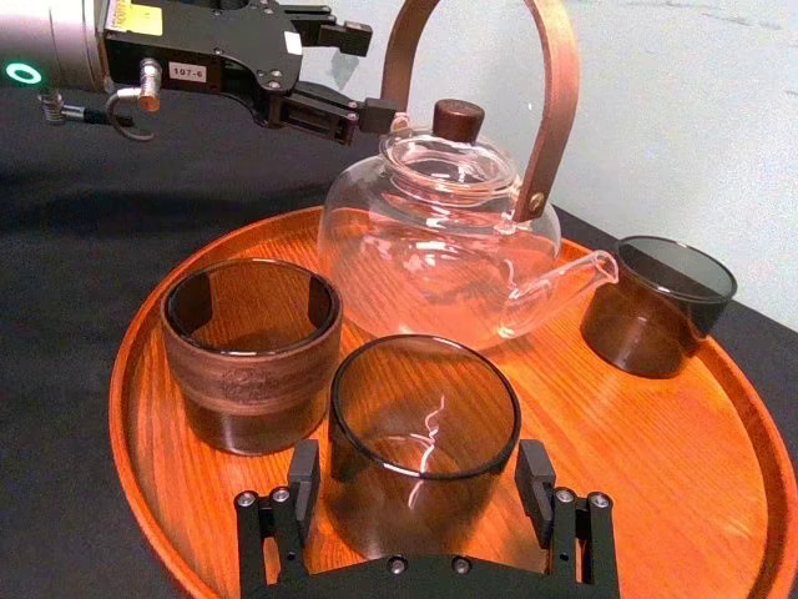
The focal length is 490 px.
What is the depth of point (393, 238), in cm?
24.7
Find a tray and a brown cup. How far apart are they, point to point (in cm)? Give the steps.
Tray: pixel (686, 449), depth ≈ 24.3 cm
Brown cup: pixel (251, 323), depth ≈ 24.1 cm
Difference in the image plane ≈ 22.5 cm
Depth difference = 24.3 - 24.1 = 0.2 cm
Straight-line distance = √(difference in the image plane² + depth difference²) = √(22.5² + 0.2²) = 22.5 cm
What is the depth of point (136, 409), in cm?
21.6
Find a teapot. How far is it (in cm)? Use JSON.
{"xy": [439, 242], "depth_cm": 24.1}
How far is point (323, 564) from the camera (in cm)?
17.6
